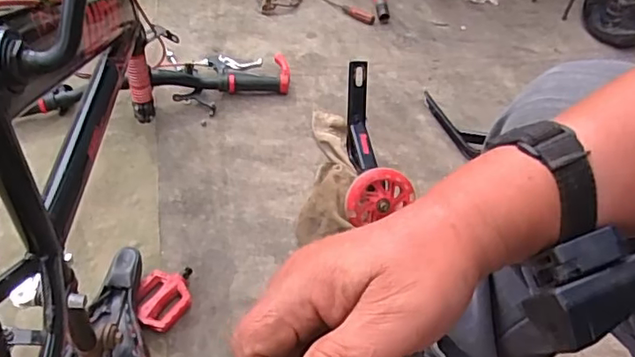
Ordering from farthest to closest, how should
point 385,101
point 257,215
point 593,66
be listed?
point 385,101 > point 257,215 > point 593,66

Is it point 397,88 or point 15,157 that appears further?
point 397,88

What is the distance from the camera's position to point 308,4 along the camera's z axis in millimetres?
1269

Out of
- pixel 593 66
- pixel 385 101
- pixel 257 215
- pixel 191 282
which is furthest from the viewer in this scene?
pixel 385 101

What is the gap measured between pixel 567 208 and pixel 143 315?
0.599m

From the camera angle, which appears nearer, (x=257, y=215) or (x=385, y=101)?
(x=257, y=215)

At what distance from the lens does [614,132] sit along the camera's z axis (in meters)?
0.285

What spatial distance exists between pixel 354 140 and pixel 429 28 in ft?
1.383

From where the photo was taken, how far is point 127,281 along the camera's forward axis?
2.436ft

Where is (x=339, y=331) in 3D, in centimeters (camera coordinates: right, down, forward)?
(0.9, 6.4, 23.6)

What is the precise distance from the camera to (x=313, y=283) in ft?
0.807

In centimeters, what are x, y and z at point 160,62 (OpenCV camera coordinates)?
(-29.6, -21.9, 104.2)

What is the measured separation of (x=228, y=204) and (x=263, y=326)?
25.61 inches

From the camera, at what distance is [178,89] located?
1009 millimetres

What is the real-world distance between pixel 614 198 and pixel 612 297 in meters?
0.048

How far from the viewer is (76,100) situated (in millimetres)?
988

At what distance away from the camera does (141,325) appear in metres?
0.722

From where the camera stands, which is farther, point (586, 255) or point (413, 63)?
point (413, 63)

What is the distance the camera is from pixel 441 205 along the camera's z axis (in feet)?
0.898

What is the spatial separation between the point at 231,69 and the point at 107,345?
598 millimetres

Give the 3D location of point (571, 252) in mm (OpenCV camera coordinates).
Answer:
(121, 35, 276)

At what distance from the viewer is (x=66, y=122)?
0.986m

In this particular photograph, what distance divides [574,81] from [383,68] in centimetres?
76.8
